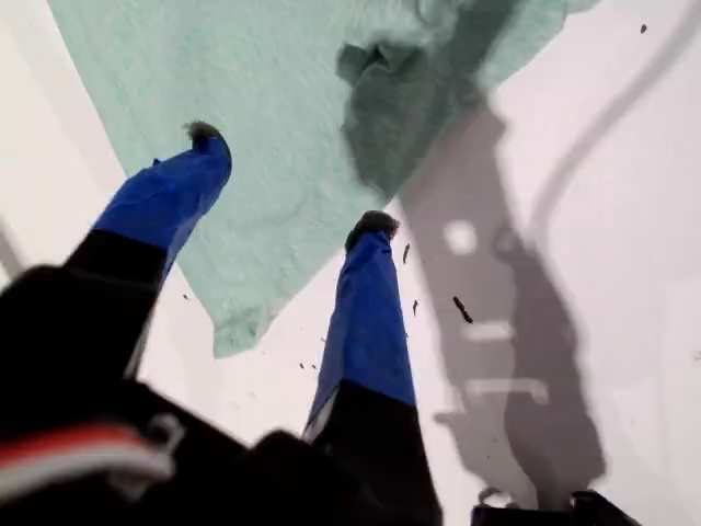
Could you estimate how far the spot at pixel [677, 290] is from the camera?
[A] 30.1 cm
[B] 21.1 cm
[B]
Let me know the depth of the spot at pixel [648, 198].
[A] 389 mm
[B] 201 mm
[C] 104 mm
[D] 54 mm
[B]
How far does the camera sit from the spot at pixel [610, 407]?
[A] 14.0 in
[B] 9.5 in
[B]
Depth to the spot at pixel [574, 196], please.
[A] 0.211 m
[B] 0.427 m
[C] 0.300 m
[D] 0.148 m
[A]
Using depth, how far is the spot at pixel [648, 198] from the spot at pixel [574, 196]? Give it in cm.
2.5 cm.
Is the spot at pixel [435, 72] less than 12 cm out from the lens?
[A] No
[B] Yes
[A]
